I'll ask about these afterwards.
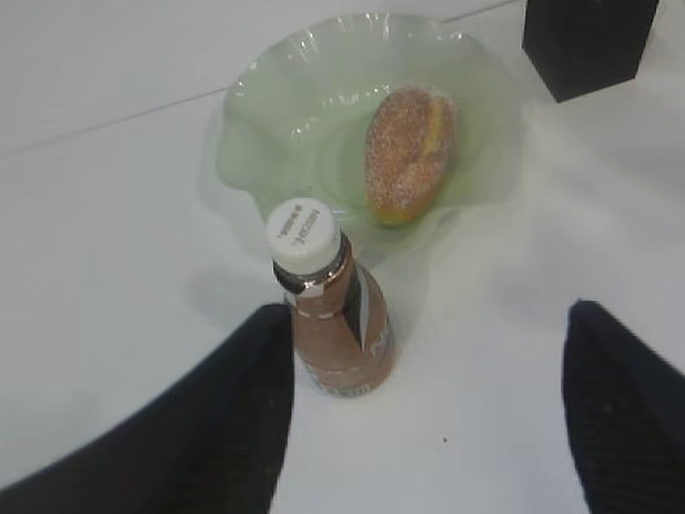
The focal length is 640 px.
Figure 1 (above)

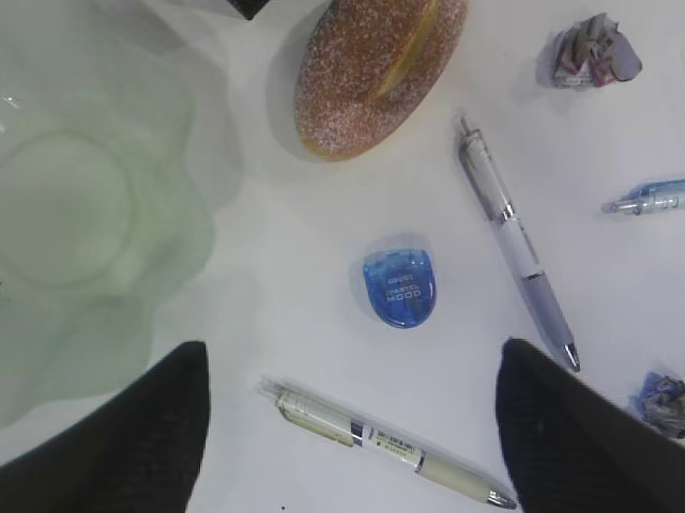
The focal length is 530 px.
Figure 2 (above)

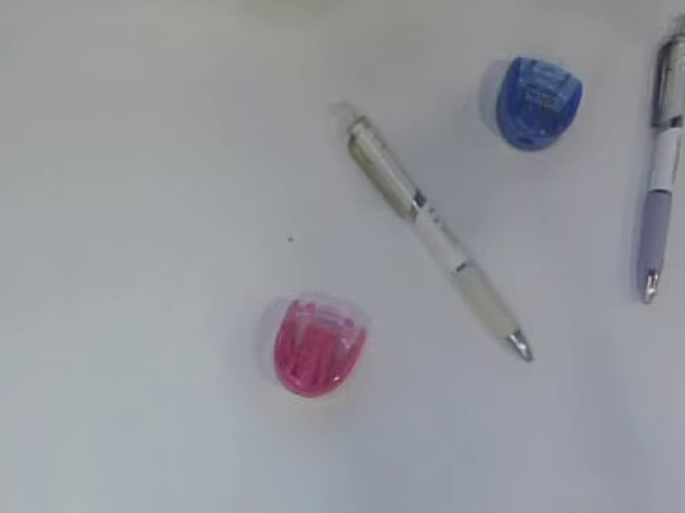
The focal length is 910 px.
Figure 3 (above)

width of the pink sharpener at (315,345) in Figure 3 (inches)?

It measures about 1.6 inches.

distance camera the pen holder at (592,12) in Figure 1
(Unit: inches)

Maybe 17.9 inches.

